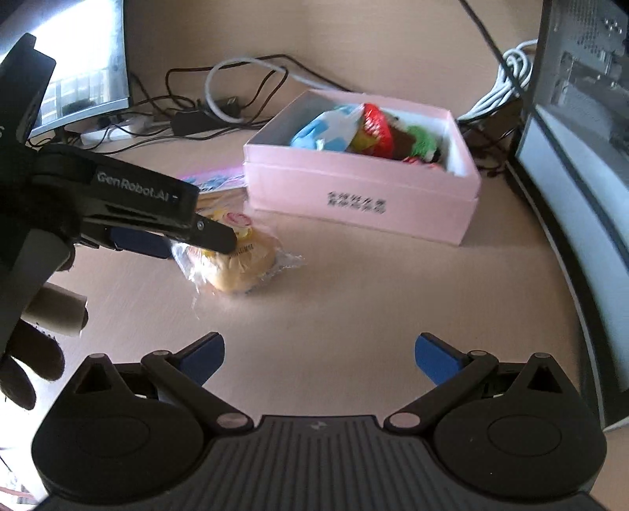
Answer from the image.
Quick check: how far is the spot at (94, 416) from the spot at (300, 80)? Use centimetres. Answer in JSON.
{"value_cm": 43.6}
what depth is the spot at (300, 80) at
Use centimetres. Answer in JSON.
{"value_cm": 35.9}
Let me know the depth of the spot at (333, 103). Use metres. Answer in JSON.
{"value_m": 0.344}
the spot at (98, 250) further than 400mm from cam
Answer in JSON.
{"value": false}
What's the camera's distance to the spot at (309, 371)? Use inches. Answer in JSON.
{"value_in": 6.9}
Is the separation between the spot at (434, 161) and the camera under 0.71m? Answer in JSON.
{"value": true}
